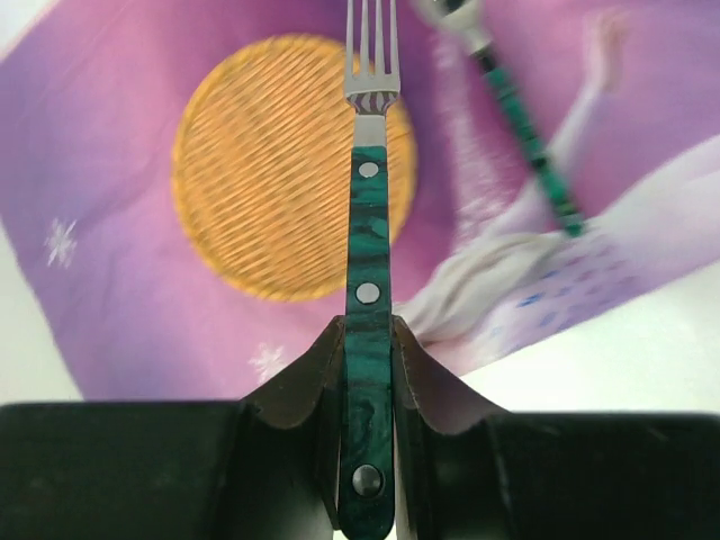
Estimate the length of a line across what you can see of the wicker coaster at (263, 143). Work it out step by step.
Real span ≈ 17.5 cm
Edges: (255, 295), (268, 40)
Apparent span = √((268 - 255)² + (295 - 40)²) = 255 px
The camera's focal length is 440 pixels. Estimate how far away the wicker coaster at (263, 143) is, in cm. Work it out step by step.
Distance = focal length · real span / apparent span = 440 · 17.5 / 255 = 30.2 cm
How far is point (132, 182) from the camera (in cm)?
35.2
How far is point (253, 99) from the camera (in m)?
0.310
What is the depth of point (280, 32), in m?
0.310
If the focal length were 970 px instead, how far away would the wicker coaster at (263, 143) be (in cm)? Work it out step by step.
Distance = focal length · real span / apparent span = 970 · 17.5 / 255 = 66.6 cm
